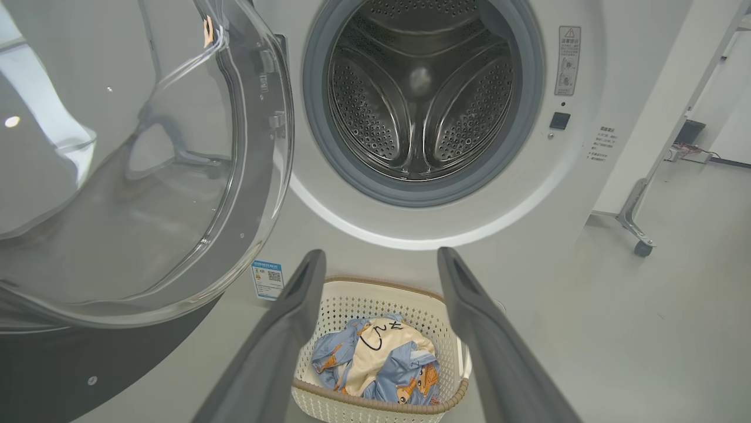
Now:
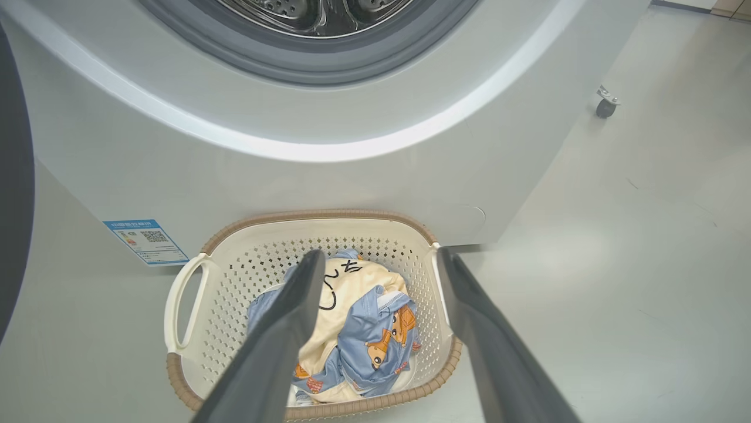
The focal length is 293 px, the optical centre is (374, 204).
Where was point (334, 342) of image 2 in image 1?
[373, 377]
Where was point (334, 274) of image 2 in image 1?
[383, 327]
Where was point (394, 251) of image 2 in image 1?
[430, 323]
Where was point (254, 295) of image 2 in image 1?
[322, 333]
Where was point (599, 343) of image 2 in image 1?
out of view
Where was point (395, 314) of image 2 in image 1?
[423, 368]
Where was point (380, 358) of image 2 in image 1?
[405, 399]
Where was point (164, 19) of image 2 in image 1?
[335, 163]
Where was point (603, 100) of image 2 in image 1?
[640, 241]
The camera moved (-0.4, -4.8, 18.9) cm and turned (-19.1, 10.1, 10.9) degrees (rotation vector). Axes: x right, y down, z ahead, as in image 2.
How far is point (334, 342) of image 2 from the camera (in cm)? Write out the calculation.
In image 1: (373, 377)
Lens distortion: small
With the camera's turn undone = (373, 377) rotated by (19.1, -10.1, -10.9) degrees = (345, 267)
Disparity in y = 267 - 342 = -75 px
Pixels from centre = 267 - 204 = 63 px
Depth = (focal length * move down - pixels from centre * move ahead) / disparity = (293 * (-4.8) - 63 * 18.9) / (-75) = (-1406.4 - 1190.7) / (-75) = -2597.1 / (-75) = 34.6 cm
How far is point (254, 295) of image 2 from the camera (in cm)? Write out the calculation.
In image 1: (322, 333)
Lens distortion: small
With the camera's turn undone = (322, 333) rotated by (19.1, -10.1, -10.9) degrees = (289, 243)
Disparity in y = 243 - 295 = -52 px
Pixels from centre = 243 - 204 = 39 px
Depth = (focal length * move down - pixels from centre * move ahead) / disparity = (293 * (-4.8) - 39 * 18.9) / (-52) = (-1406.4 - 737.1) / (-52) = -2143.5 / (-52) = 41.2 cm
